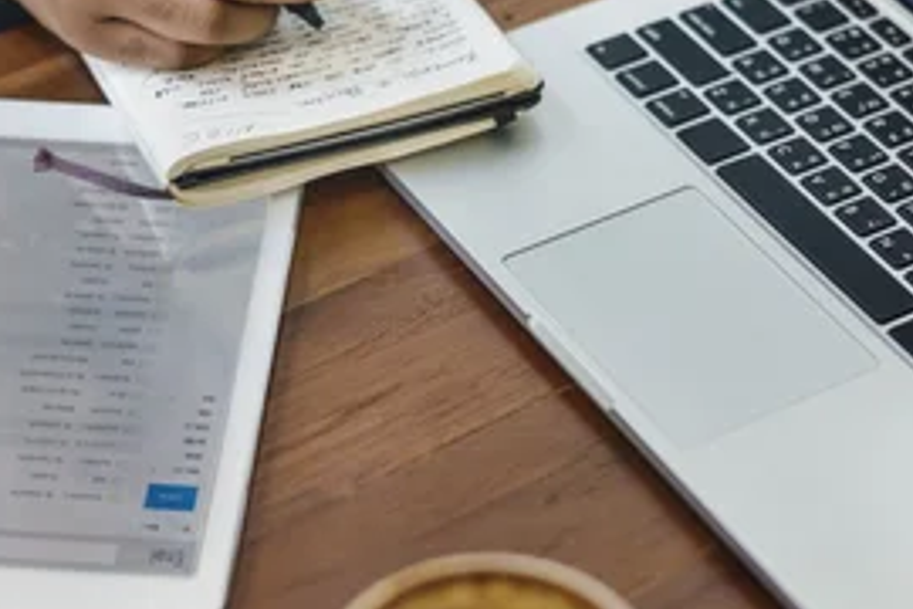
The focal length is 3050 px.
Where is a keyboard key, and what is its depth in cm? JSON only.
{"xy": [820, 241], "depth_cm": 99.7}
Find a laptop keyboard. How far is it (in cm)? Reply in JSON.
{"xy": [887, 170], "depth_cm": 102.1}
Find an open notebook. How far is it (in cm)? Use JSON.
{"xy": [339, 69], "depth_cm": 104.0}
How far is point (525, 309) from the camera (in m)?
0.978
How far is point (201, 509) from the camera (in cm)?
92.2
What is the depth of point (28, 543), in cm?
91.1
